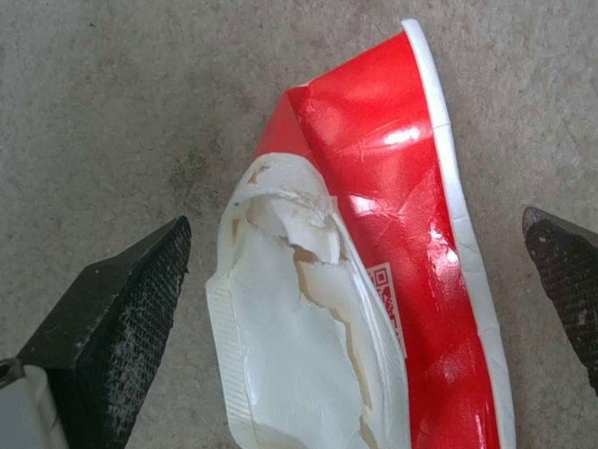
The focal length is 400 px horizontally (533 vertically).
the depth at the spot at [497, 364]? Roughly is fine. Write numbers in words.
Thirteen centimetres.
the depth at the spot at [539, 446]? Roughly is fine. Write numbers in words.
Fifteen centimetres.
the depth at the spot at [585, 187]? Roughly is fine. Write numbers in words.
Fifteen centimetres.
